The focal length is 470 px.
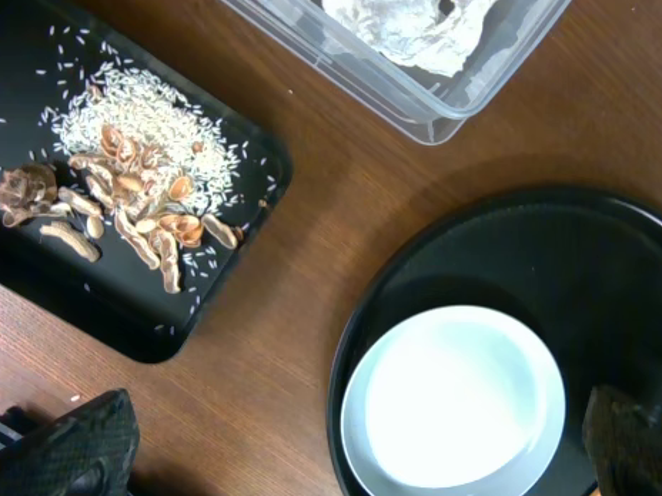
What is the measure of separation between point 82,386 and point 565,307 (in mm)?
398

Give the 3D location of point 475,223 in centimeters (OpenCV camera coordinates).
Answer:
(11.8, -2.0, 36.8)

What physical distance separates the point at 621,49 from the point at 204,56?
0.335m

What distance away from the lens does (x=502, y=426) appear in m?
0.387

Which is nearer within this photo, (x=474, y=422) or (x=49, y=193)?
(x=49, y=193)

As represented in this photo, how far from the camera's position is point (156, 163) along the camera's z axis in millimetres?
352

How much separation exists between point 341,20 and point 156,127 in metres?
0.156

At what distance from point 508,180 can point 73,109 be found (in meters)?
0.336

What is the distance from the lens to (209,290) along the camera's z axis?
0.366 m

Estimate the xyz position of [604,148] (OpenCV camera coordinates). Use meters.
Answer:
(0.229, -0.083, 0.371)

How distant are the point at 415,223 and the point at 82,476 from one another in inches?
12.43

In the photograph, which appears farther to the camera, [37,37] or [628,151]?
[628,151]

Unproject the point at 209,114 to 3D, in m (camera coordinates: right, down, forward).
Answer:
(-0.090, -0.099, 0.351)

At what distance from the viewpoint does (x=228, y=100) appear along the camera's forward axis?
1.170ft

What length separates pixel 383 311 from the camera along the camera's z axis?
37.3 cm

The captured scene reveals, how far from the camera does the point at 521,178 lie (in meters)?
0.371

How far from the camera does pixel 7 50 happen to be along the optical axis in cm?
34.6

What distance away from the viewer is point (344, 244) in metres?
0.371

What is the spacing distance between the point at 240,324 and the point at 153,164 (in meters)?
0.138

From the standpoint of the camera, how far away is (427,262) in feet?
1.220
